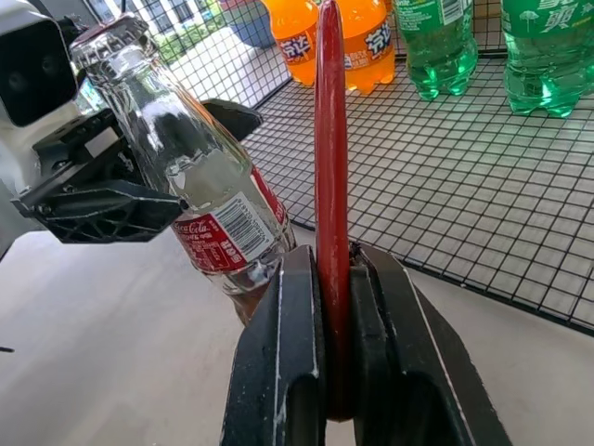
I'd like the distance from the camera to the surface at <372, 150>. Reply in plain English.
The camera sees the surface at <372, 150> at a depth of 322 millimetres.

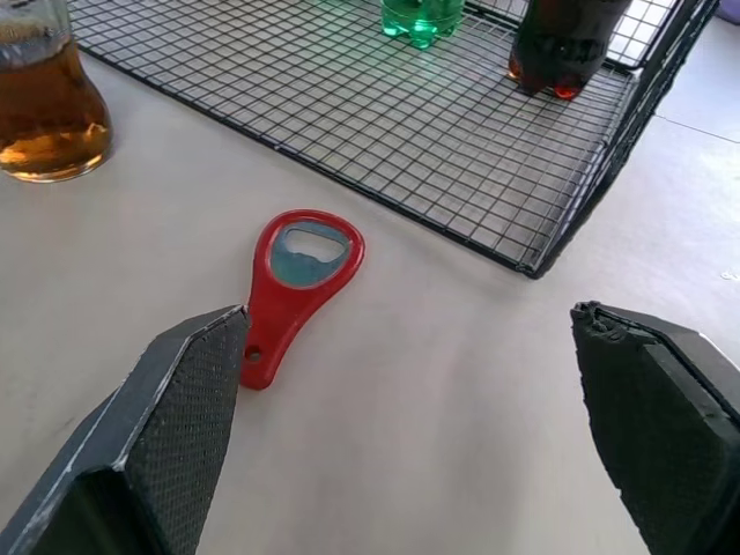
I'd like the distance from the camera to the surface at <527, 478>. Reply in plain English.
The camera sees the surface at <527, 478> at a depth of 145 millimetres.

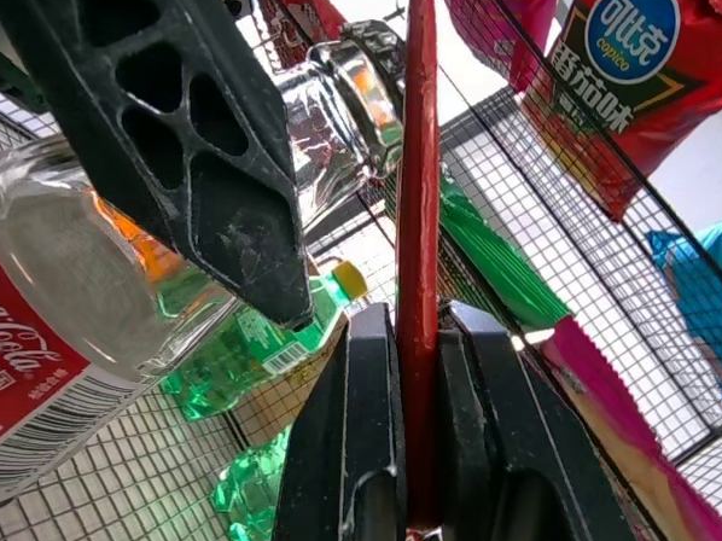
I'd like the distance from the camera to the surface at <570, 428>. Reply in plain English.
The camera sees the surface at <570, 428> at a depth of 63 millimetres.

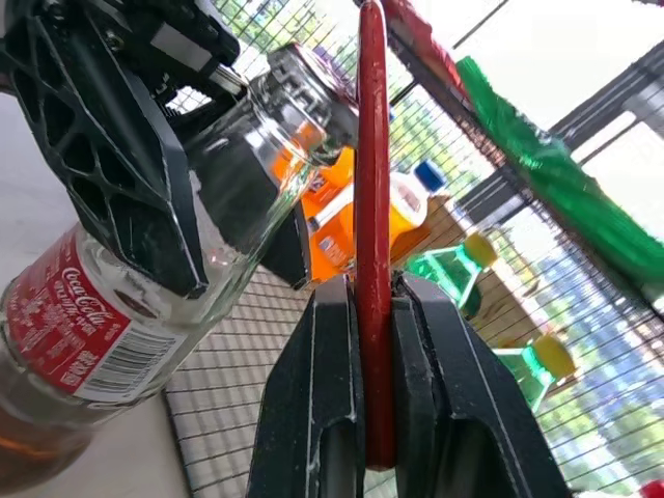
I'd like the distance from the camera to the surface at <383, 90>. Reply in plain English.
The camera sees the surface at <383, 90> at a depth of 85 millimetres.

